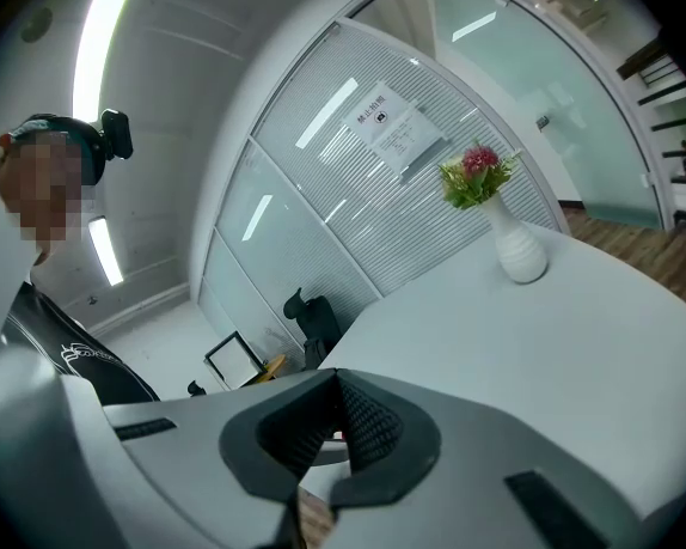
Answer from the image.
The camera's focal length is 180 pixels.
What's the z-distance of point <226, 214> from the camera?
~173 cm
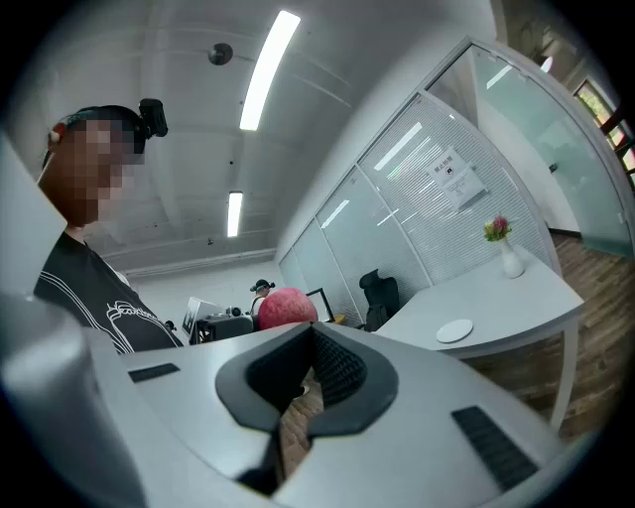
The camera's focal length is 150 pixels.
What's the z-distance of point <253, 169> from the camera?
~271 cm
